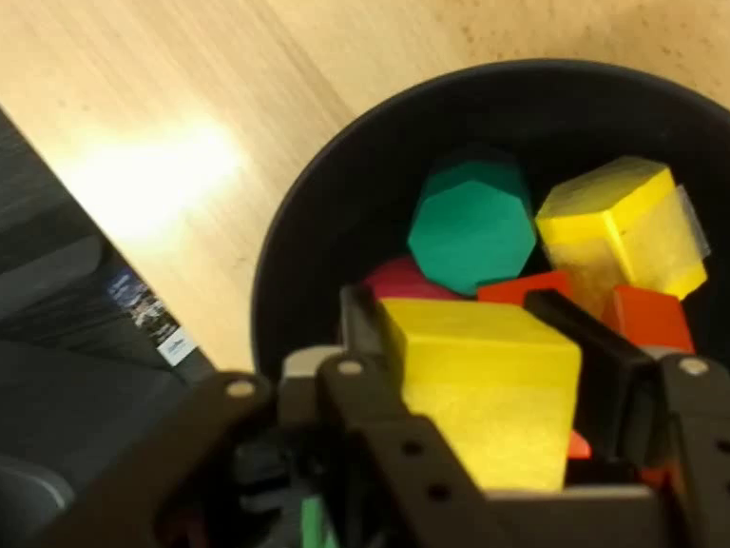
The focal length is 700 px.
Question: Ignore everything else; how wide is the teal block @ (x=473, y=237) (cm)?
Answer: 4.2 cm

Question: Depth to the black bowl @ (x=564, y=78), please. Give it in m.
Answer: 0.180 m

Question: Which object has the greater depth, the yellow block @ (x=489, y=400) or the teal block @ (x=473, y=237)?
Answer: the teal block

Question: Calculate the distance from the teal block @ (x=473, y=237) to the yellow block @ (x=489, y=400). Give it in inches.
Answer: 3.6 in

